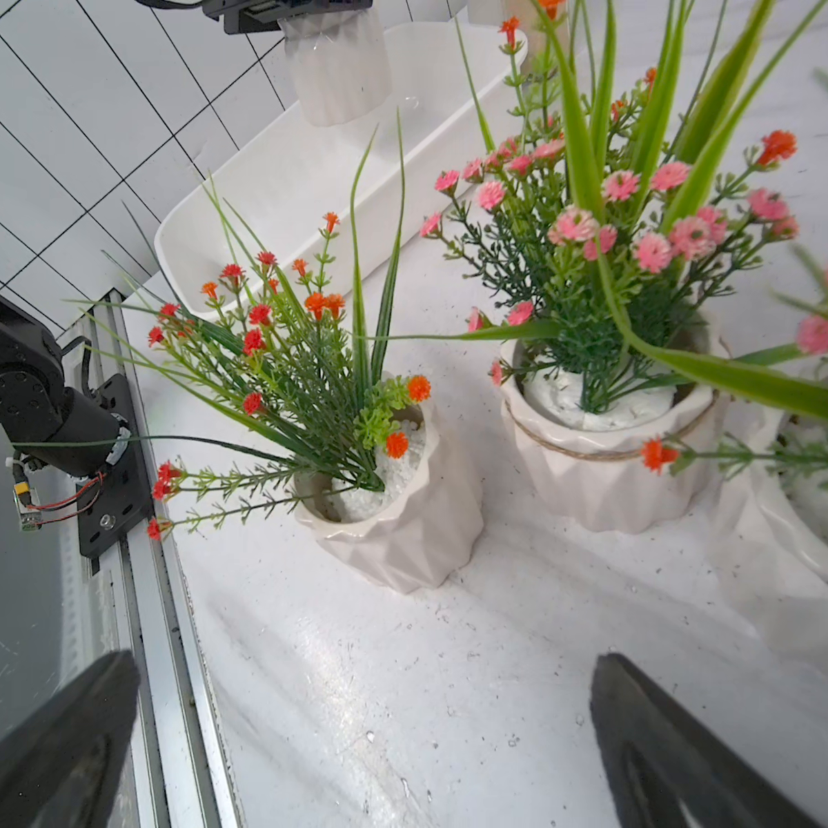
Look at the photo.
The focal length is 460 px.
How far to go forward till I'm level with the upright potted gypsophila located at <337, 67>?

40.8 centimeters

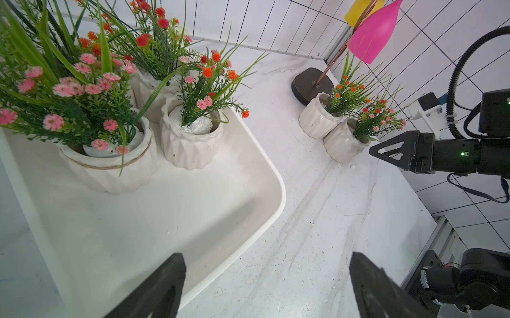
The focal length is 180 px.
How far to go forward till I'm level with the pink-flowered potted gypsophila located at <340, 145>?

35.7 centimeters

